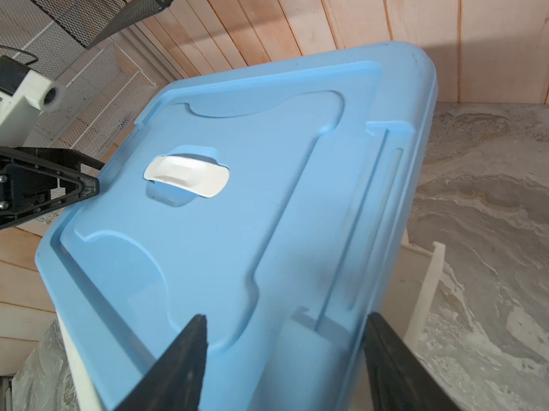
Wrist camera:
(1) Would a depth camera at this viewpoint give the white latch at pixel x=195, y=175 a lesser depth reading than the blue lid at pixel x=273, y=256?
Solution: No
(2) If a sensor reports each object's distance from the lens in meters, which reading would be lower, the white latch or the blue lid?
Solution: The blue lid
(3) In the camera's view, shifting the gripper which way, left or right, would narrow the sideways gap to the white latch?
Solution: Left
